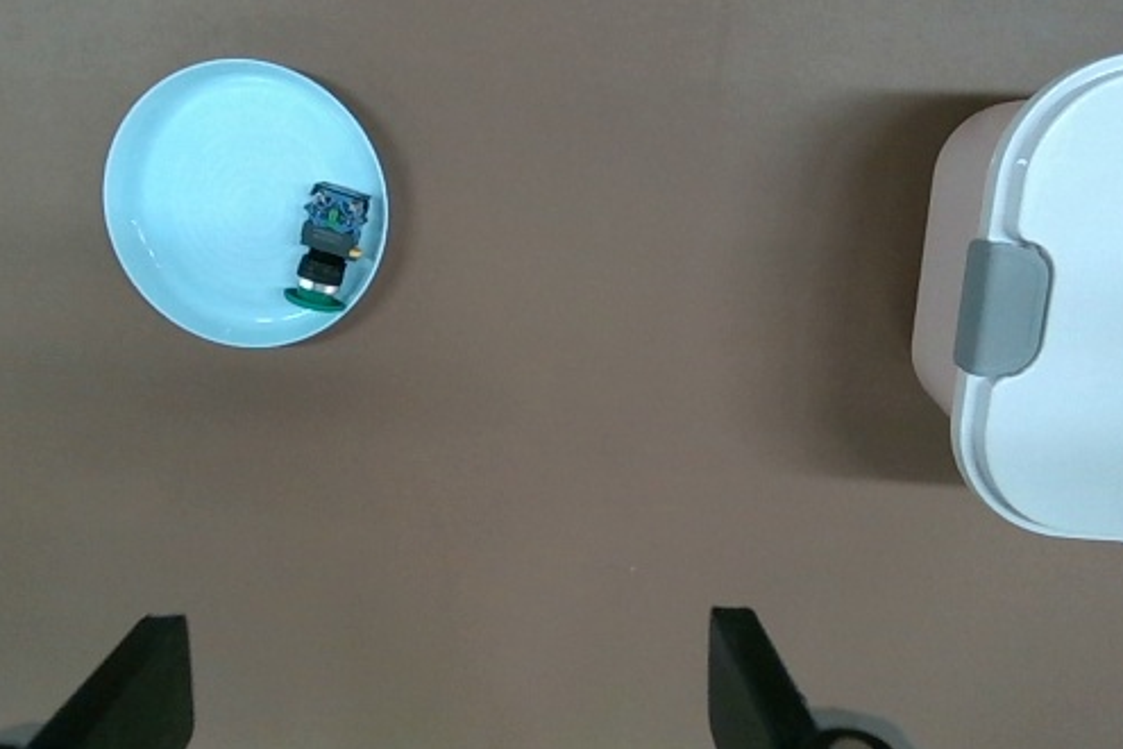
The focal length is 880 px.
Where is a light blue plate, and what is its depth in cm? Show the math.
Pixel: (223, 148)
Opposite edges: (246, 60), (246, 346)
Size in pixels = 346 - 60 = 286 px
True size ≈ 18.4 cm
Distance from the camera = focal length · true size / size in pixels = 880 · 18.4 / 286 = 56.6 cm
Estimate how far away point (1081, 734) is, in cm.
62.5
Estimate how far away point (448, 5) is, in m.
0.543
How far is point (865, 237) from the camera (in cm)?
56.0
